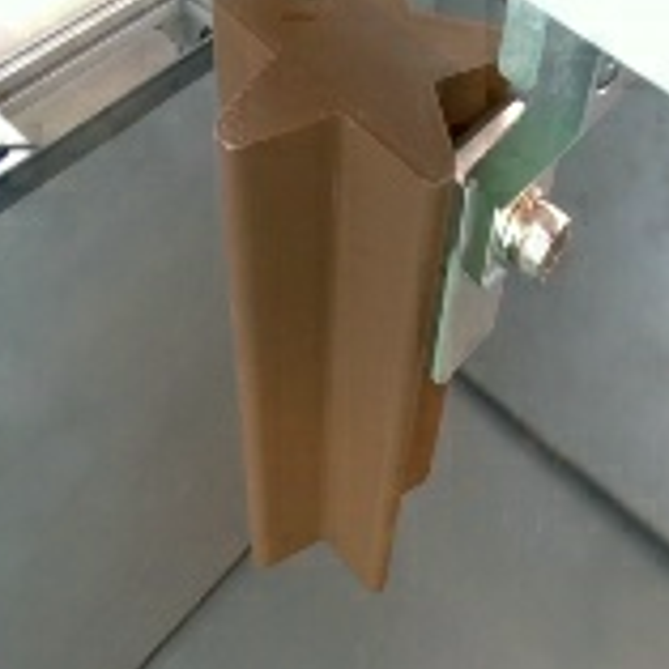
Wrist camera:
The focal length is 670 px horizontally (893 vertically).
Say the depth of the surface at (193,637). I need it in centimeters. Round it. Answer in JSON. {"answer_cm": 41}
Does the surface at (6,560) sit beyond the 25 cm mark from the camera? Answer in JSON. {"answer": true}
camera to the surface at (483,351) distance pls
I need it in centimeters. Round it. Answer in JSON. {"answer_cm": 50}
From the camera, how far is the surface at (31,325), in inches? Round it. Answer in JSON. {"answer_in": 15}
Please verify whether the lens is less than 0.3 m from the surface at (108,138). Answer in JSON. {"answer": false}
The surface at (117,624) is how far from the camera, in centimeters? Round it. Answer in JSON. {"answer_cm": 39}
